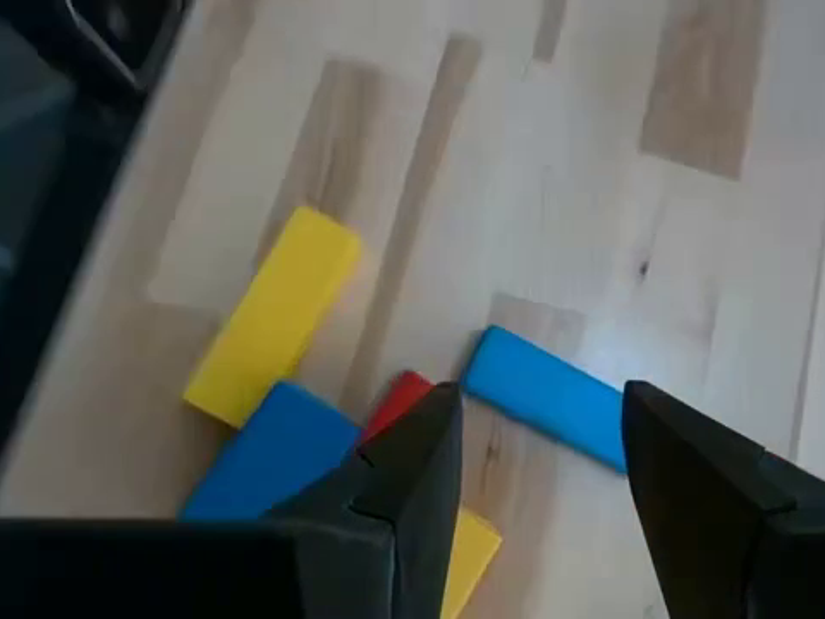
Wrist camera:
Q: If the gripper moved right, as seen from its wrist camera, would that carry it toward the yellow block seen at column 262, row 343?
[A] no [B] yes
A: [A]
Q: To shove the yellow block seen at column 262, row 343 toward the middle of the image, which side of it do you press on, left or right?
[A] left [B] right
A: [A]
